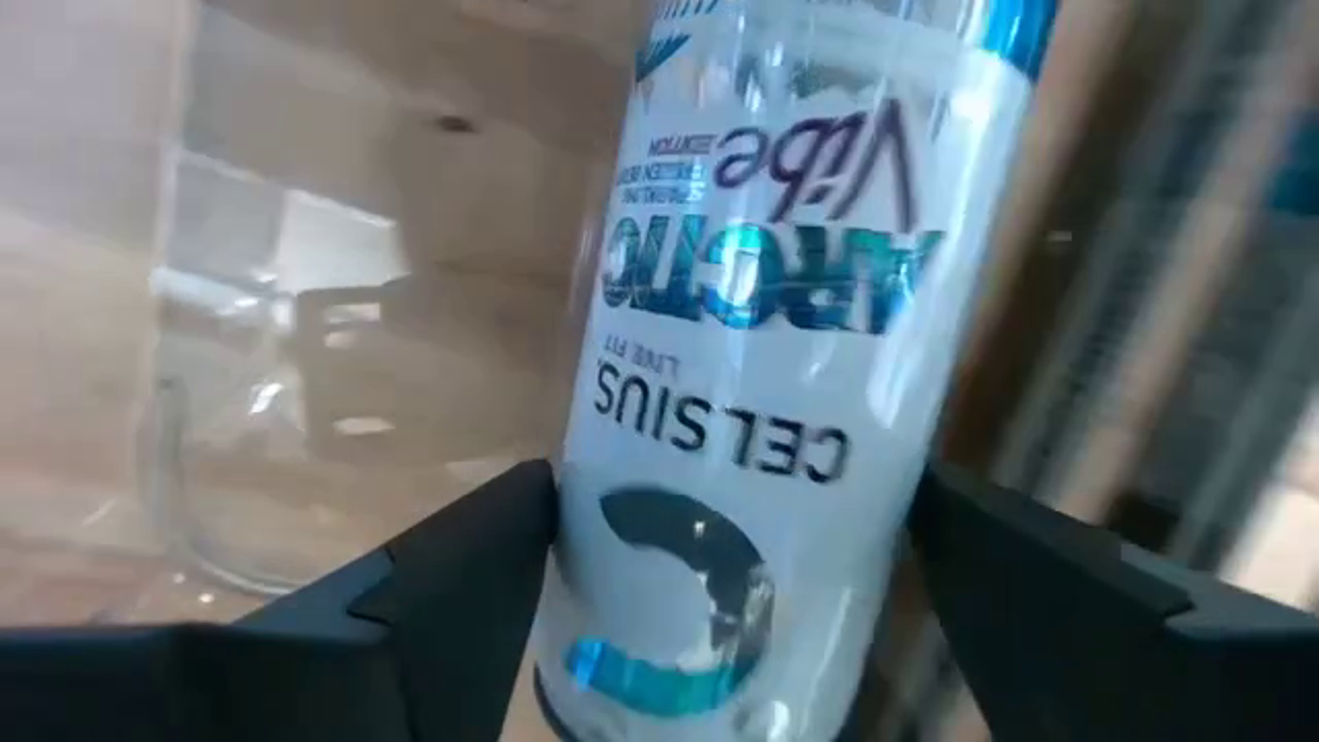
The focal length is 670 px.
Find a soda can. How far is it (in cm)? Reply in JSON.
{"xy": [763, 413], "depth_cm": 7.9}
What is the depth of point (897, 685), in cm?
16.6
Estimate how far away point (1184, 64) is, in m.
0.128
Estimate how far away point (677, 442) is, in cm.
8.2
